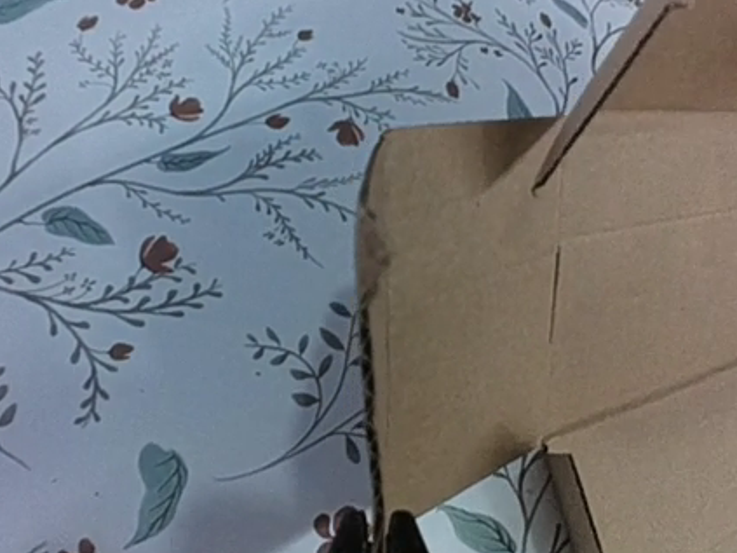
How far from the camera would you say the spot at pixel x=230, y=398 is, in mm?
156 millimetres
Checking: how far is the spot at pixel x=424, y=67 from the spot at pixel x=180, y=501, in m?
0.178 metres
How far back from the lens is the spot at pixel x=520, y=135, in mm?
135 millimetres
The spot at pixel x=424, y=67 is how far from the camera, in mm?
225 millimetres
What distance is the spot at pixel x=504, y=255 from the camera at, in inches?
5.6 inches
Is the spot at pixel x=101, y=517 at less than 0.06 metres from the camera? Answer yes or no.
no
